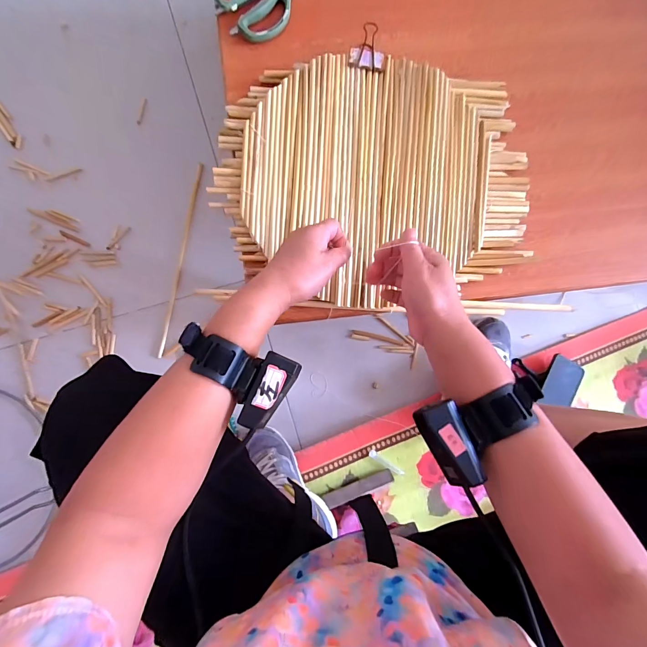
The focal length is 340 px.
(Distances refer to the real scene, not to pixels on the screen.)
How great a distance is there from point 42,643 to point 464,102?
0.639 m

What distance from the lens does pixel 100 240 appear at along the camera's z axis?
0.691 meters

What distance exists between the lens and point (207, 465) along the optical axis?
30.2 cm

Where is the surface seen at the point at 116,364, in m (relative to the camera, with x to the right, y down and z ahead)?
(-0.234, 0.046, 0.384)

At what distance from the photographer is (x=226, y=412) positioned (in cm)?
30.0

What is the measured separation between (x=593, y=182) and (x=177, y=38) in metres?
0.849

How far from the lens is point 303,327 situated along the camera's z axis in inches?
27.28

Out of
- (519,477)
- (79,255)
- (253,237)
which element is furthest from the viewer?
(79,255)

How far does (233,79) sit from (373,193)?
25.8 cm

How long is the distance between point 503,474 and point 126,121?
894 millimetres

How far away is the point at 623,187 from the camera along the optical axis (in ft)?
1.680

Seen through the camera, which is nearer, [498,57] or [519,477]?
[519,477]

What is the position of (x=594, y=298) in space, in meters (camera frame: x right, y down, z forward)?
(0.602, -0.055, 0.751)

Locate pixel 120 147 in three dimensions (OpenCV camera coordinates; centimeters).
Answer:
(-42.3, -36.7, 70.5)

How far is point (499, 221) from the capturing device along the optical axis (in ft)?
1.577

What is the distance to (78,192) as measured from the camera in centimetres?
69.5

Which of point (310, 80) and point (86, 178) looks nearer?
point (310, 80)

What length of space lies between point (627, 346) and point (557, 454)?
0.678 meters

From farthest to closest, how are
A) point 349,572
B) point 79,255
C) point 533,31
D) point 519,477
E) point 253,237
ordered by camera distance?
1. point 79,255
2. point 533,31
3. point 253,237
4. point 349,572
5. point 519,477

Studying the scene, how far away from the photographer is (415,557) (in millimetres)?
355

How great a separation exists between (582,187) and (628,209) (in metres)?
0.076

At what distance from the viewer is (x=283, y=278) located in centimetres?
31.4

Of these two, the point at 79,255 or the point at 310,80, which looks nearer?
the point at 310,80
